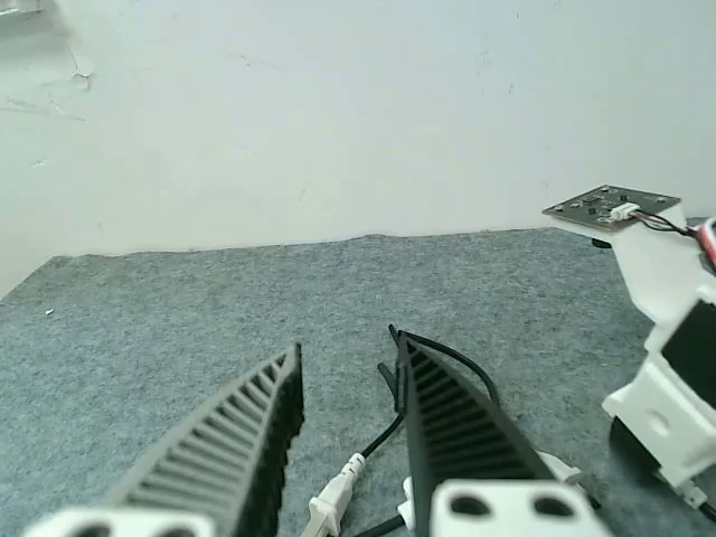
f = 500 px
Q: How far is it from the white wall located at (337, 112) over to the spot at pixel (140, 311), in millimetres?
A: 245
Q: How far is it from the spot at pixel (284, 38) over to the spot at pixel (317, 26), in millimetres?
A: 29
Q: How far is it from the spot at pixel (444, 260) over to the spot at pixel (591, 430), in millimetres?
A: 202
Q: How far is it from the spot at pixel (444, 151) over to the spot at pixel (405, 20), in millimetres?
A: 110
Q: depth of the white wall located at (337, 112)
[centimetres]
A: 43.5
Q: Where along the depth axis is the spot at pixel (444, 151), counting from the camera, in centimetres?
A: 44.2
